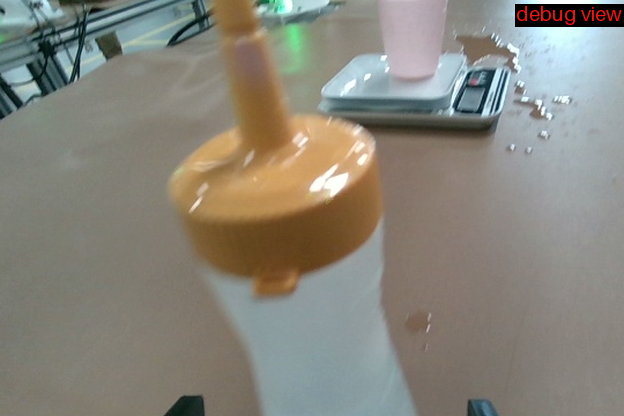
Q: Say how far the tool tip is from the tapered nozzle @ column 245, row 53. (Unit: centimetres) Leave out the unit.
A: 12.7
